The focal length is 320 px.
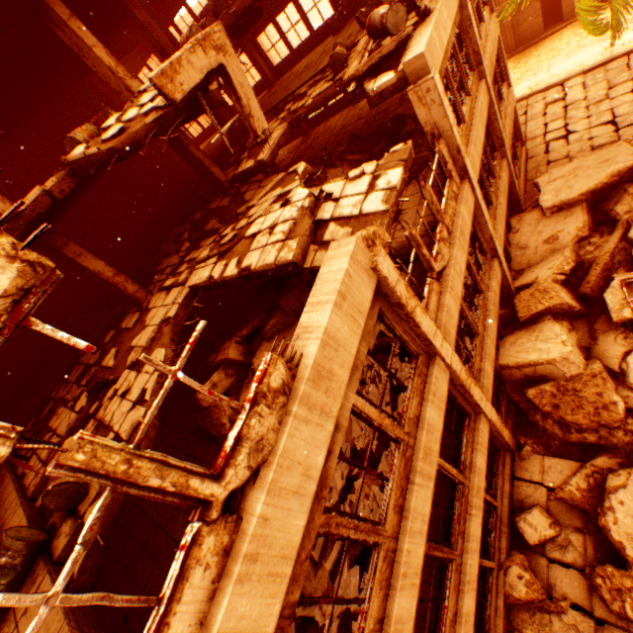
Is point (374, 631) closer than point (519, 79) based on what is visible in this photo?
Yes

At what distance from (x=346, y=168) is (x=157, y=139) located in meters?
6.85

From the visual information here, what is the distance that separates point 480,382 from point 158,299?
8549 millimetres

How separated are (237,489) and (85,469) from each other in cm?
137

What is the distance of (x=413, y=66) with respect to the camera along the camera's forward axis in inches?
258

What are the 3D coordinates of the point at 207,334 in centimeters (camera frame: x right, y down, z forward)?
(-352, 59, 1020)

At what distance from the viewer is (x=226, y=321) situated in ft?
38.9

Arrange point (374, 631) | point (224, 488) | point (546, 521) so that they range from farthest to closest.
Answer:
point (546, 521) → point (374, 631) → point (224, 488)

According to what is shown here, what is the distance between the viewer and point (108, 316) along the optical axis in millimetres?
10680

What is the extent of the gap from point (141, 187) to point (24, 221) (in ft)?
40.9

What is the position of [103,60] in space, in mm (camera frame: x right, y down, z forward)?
(-5719, -6860, 8492)

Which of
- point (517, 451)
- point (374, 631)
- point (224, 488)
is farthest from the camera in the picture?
point (517, 451)

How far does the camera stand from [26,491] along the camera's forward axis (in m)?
6.81

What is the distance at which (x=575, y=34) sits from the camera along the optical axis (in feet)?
66.0

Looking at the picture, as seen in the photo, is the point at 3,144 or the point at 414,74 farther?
the point at 3,144

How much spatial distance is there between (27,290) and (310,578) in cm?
500

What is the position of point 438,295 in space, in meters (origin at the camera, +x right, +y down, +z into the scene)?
(2.48, -0.43, 6.44)

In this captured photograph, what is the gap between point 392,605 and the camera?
422cm

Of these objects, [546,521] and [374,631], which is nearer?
[374,631]

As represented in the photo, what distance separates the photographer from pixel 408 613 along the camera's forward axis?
14.6 ft

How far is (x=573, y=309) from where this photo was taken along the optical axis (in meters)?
9.37

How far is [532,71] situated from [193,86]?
25891 mm

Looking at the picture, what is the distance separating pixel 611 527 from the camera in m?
7.20
